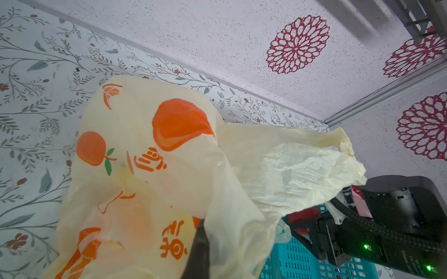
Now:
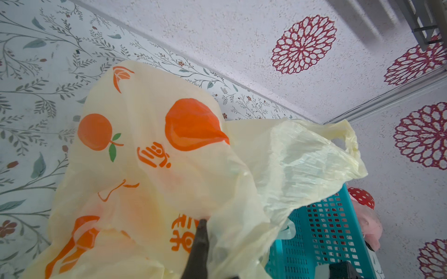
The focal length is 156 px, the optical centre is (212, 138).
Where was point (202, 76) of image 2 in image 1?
[198, 82]
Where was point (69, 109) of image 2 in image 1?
[71, 125]
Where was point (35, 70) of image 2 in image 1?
[39, 91]
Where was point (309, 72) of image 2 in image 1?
[306, 70]
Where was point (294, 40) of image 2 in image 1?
[287, 41]
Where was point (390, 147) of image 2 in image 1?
[393, 140]
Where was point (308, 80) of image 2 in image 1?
[305, 78]
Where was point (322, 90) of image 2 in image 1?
[320, 87]
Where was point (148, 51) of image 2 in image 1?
[144, 62]
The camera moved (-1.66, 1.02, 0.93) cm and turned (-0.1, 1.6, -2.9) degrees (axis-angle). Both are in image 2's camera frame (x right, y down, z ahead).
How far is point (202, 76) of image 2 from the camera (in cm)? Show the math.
Match in image 1: (198, 82)
Lens distortion: small
Without the rotation = (198, 82) rotated by (0.1, -1.6, 2.9) degrees = (196, 81)
Disparity in x = 196 - 202 = -6 px, too small to triangulate
Depth ~ 44.6 cm
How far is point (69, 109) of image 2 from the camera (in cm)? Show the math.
Match in image 1: (71, 125)
Lens distortion: small
Without the rotation = (71, 125) rotated by (0.1, -1.6, 2.9) degrees = (64, 117)
Disparity in y = 117 - 109 = 8 px, too small to triangulate
Depth ~ 24.4 cm
